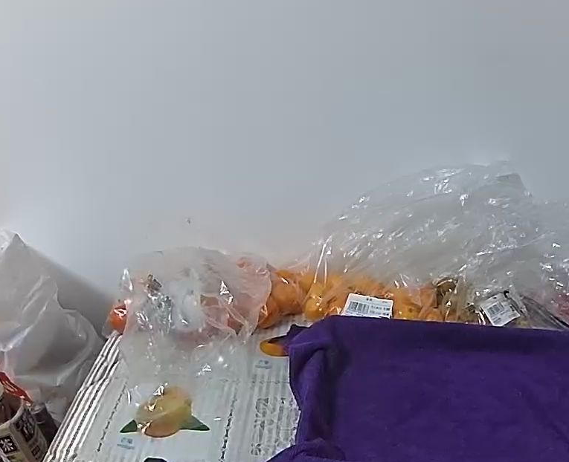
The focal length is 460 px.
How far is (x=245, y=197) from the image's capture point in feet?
2.020

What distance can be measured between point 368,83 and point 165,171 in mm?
287

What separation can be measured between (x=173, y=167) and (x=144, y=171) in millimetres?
43

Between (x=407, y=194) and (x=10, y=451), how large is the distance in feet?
1.870

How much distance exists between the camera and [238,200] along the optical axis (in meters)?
0.617

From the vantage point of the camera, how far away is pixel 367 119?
1.858 ft

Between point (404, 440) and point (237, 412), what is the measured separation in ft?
0.530

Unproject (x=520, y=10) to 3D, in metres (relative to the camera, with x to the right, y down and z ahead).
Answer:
(0.281, -0.307, 0.491)

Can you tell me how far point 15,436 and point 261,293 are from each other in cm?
33.8

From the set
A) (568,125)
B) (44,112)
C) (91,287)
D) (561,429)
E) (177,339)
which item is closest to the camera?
(561,429)

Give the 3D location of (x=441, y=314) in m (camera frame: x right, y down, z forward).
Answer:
(0.186, 0.097, 0.513)

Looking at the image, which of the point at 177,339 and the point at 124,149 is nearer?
the point at 177,339

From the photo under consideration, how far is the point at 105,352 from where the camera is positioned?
0.517 metres

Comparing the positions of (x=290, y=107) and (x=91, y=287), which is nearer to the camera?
(x=290, y=107)

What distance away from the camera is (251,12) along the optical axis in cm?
53.2

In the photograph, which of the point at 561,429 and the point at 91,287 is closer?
the point at 561,429

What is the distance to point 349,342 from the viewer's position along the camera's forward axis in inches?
18.81

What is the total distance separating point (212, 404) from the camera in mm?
425

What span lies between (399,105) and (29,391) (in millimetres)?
612

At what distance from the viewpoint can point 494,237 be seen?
0.535 metres

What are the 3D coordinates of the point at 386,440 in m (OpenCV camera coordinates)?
(0.086, 0.182, 0.361)

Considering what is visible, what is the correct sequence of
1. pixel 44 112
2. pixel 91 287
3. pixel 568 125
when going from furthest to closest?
pixel 91 287, pixel 44 112, pixel 568 125

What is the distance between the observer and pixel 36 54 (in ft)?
1.852
